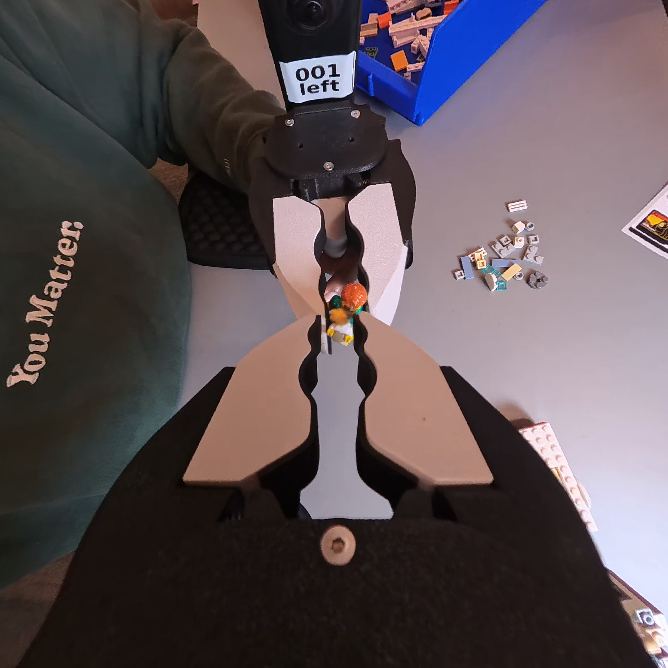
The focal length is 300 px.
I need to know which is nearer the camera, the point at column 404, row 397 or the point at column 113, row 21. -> The point at column 404, row 397.
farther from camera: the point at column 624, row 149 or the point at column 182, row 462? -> The point at column 624, row 149.
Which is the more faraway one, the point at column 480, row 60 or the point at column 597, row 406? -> The point at column 480, row 60.
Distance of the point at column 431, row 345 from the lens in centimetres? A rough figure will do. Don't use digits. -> Twenty-nine centimetres.
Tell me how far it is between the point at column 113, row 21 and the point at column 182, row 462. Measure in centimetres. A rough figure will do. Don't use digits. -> Forty centimetres.
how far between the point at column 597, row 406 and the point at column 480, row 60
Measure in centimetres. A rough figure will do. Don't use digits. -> Thirty-eight centimetres.
